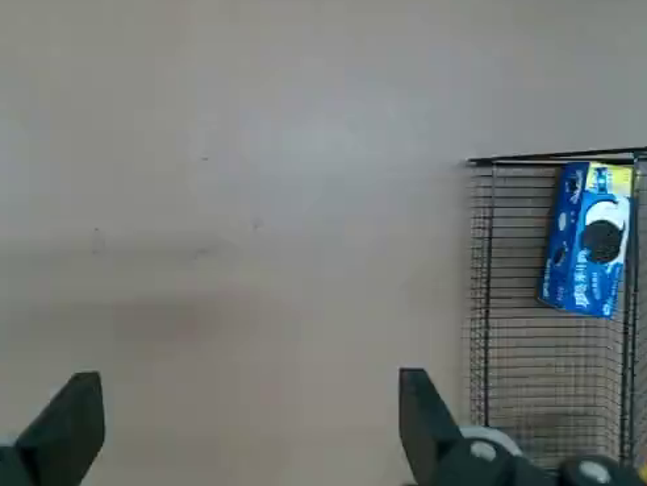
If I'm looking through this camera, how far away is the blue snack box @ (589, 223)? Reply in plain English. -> Looking through the camera, the blue snack box @ (589, 223) is about 57.6 centimetres away.
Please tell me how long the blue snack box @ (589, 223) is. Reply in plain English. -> The span of the blue snack box @ (589, 223) along its longest direction is 17.3 centimetres.
